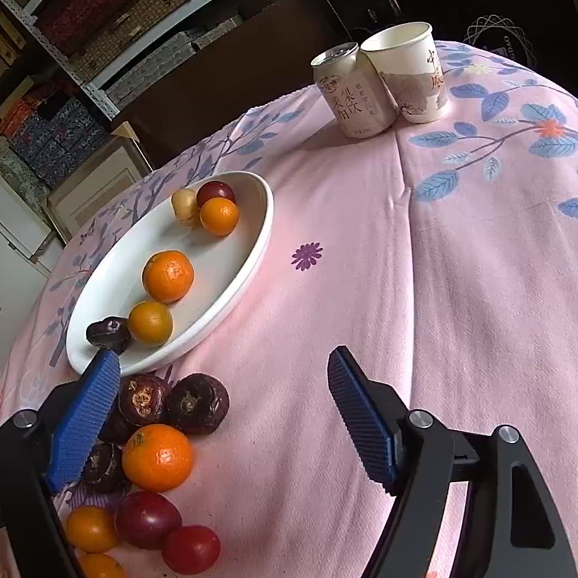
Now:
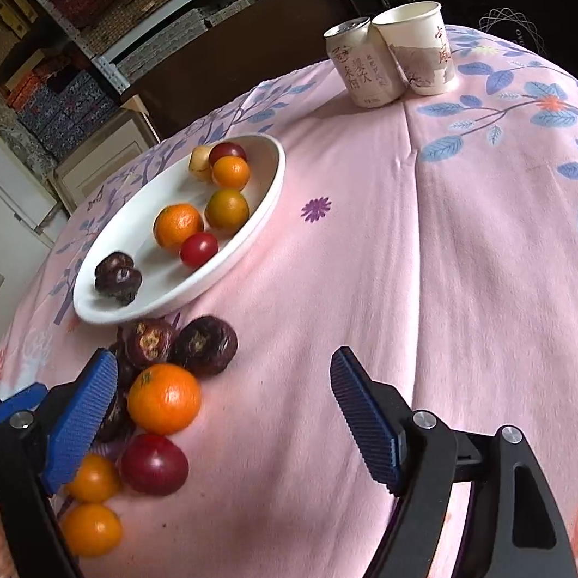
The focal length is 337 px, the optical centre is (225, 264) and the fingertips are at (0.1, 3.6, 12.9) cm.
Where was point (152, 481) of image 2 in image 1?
[149, 536]
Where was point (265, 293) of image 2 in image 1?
[256, 347]
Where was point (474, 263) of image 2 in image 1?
[470, 318]
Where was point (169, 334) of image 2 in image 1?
[161, 390]
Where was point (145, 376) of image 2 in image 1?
[138, 436]
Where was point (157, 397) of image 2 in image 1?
[150, 458]
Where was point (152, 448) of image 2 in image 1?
[147, 505]
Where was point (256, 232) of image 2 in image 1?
[247, 282]
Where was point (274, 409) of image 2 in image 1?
[267, 469]
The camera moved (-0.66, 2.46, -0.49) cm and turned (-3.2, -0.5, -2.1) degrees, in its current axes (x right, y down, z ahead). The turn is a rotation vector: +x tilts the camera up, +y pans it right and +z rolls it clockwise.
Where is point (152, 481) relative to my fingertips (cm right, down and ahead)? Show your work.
In image 1: (149, 536)
Lens distortion: too large to triangulate
Estimated depth ≈ 14.2 cm
Right of the camera ≈ -3.7 cm
Down from the camera ≈ 11.0 cm
Offset = (right, down, depth) - fingertips = (-3.7, 11.0, 14.2) - (0.1, 3.6, 12.9) = (-3.8, 7.4, 1.3) cm
Is that point where the fingertips would close? no
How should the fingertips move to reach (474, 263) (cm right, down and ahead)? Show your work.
In image 1: (470, 318)
Lens distortion: too large to triangulate
Estimated depth ≈ 14.0 cm
Right of the camera ≈ 13.0 cm
Down from the camera ≈ 0.0 cm
Offset = (right, down, depth) - fingertips = (13.0, 0.0, 14.0) - (0.1, 3.6, 12.9) = (12.9, -3.6, 1.1) cm
Is that point where the fingertips would close? no
